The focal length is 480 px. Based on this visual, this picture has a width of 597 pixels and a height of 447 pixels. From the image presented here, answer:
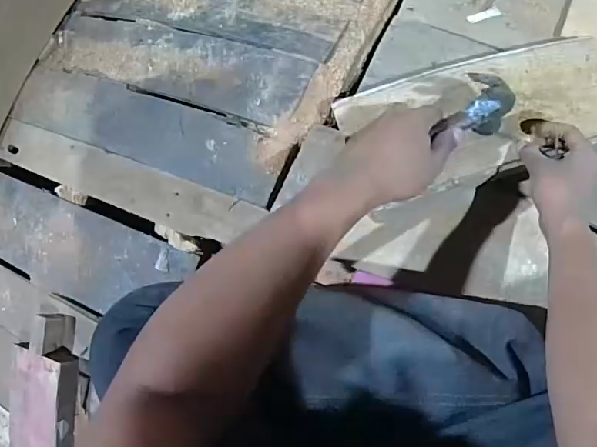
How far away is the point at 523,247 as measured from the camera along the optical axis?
20.47 inches

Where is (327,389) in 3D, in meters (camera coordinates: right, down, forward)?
(0.022, 0.137, 0.379)

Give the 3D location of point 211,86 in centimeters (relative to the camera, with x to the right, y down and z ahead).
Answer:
(-13.1, -19.5, 64.8)

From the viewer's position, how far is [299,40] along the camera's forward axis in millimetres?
624

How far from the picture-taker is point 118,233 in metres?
0.655

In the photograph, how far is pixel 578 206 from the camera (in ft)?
1.258

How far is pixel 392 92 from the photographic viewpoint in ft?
1.722

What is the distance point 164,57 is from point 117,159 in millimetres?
161

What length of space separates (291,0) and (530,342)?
0.558 m

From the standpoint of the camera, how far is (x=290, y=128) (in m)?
0.610

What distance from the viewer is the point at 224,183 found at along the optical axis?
1.986 feet

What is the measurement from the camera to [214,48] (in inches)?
25.73

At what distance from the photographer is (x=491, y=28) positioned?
574 mm

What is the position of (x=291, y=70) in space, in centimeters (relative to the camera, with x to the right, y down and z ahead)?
(-1.9, -20.6, 62.1)

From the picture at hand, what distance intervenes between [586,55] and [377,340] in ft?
1.419
